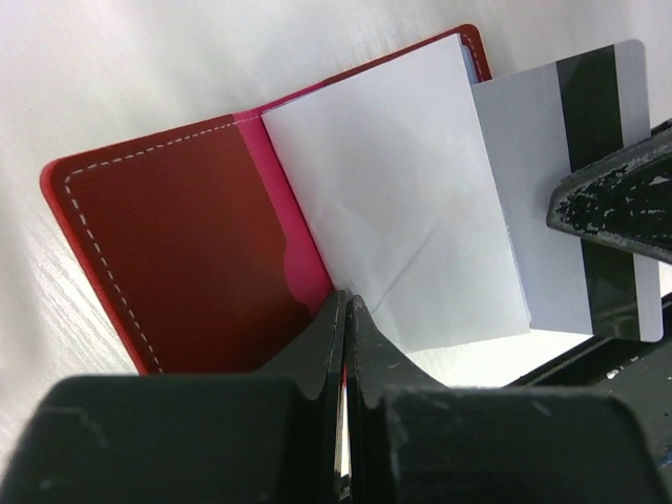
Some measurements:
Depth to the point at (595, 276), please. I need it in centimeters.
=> Roughly 12.1 cm
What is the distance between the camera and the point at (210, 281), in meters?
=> Roughly 0.099 m
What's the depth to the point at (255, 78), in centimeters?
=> Roughly 13.4 cm
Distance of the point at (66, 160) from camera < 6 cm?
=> No
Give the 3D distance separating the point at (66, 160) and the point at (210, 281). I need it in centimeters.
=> Roughly 3.9 cm
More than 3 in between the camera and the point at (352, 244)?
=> Yes
